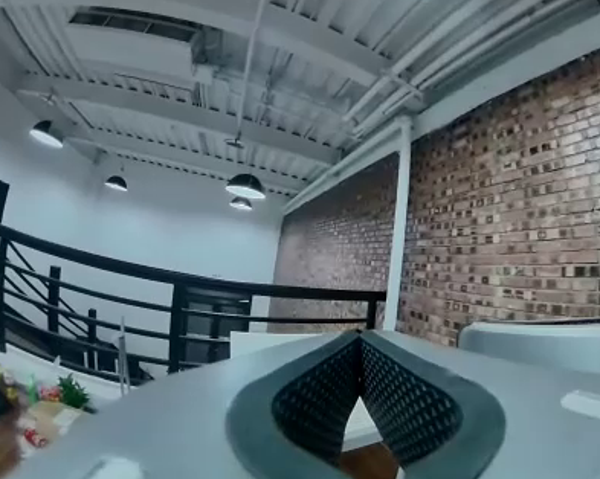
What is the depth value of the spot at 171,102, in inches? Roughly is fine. 115 in
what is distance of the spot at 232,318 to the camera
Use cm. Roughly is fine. 160 cm
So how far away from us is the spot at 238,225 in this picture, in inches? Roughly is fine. 253 in
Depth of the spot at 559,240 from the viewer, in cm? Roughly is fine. 66 cm
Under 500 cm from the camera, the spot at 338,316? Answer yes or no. yes
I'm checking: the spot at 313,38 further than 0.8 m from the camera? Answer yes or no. yes
